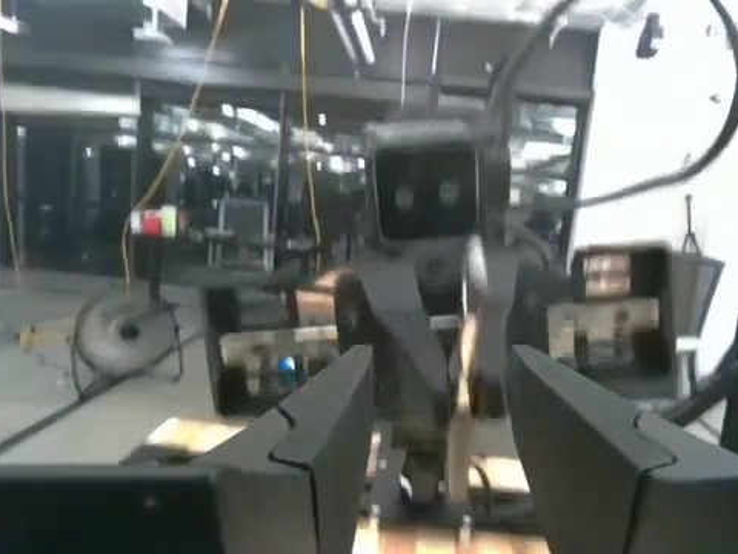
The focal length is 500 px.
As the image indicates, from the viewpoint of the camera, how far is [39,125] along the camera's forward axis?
4701 mm

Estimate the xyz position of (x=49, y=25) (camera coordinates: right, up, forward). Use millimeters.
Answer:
(-2809, 2222, 4593)

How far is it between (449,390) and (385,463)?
1.952 ft

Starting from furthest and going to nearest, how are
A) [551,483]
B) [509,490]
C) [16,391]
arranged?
1. [16,391]
2. [509,490]
3. [551,483]

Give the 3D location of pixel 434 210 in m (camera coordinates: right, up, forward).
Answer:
(0.027, 0.027, 0.202)

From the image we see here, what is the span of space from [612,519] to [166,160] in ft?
16.74

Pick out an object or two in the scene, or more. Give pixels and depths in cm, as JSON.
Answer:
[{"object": "thin brush", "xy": [466, 387], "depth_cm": 12.4}]

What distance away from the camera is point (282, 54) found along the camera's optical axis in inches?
177.57

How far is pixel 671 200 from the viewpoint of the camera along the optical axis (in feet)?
13.45

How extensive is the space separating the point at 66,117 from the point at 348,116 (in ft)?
8.35

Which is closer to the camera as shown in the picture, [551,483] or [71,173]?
[551,483]

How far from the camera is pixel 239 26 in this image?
177.22 inches

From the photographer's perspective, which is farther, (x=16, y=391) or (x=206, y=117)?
(x=206, y=117)

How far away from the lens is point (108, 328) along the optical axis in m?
2.96

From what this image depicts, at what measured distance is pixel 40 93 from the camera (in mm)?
4670

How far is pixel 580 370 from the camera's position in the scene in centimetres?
20.2

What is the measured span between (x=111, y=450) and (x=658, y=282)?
8.483 ft

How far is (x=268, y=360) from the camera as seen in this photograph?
0.654 ft
